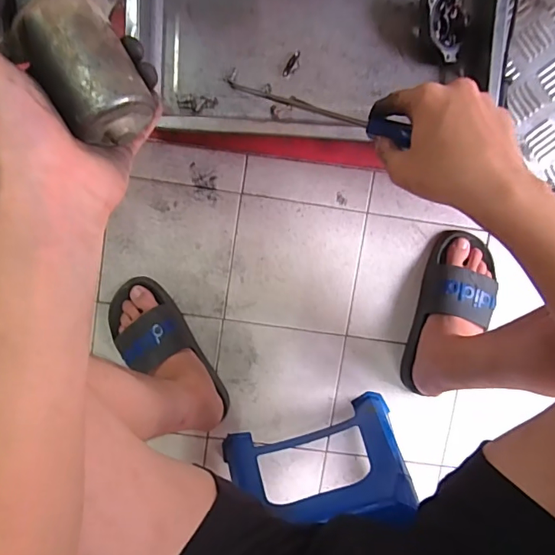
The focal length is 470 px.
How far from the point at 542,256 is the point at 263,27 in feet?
1.32

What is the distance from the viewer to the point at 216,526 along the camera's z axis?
396mm

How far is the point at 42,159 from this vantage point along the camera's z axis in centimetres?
22.1

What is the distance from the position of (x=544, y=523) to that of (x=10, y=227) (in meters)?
0.43

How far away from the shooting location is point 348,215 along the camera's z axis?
0.74m

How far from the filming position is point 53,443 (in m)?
0.24

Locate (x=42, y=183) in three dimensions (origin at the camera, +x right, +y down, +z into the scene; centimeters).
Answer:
(-11.1, -4.4, 21.9)

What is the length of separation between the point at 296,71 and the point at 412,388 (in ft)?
1.67

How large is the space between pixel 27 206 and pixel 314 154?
0.38 meters

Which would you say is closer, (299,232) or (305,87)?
(305,87)

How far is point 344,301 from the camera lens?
0.75m

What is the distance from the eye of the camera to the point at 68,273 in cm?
23.9

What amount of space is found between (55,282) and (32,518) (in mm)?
120

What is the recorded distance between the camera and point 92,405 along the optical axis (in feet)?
1.08

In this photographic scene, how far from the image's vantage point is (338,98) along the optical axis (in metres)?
0.54

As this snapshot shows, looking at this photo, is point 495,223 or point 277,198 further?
point 277,198

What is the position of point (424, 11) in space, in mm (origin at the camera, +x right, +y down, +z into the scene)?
(153, -277, 495)

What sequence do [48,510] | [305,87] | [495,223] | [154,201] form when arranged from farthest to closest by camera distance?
[154,201] → [305,87] → [495,223] → [48,510]

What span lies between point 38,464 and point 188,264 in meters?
0.51

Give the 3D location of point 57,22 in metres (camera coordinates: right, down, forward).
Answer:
(-0.115, -0.134, 0.245)

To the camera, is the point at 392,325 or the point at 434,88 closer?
the point at 434,88

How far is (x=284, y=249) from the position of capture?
0.74 metres

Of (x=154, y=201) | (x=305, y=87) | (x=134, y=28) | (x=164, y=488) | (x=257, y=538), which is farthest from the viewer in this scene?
(x=154, y=201)
